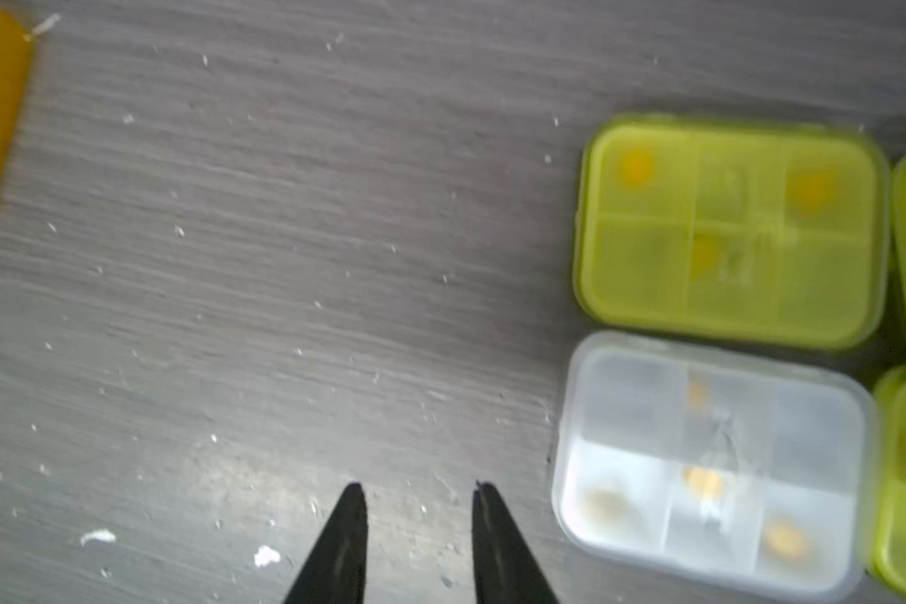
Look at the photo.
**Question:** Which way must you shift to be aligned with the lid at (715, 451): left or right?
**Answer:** right

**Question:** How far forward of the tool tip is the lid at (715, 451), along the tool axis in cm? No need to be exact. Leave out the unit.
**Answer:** 4

